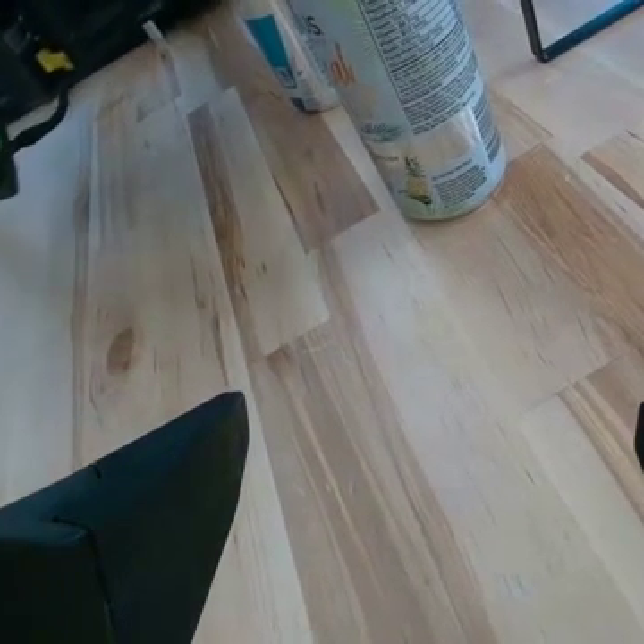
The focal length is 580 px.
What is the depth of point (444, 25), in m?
0.205
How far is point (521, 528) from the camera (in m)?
0.174
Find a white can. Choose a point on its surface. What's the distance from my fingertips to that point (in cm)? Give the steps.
Where the fingertips would meet: at (455, 421), depth ≈ 10.9 cm
White can: at (417, 90), depth ≈ 21.6 cm
Forward = object depth - fingertip depth = 21.6 - 10.9 = 10.7 cm
Right of the fingertips ≈ -0.4 cm
Down from the fingertips ≈ -10.5 cm
Total distance = sqrt(forward^2 + right^2 + down^2) = sqrt(10.7^2 + (-0.4)^2 + (-10.5)^2) = 15.0 cm
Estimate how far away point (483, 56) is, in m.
0.341
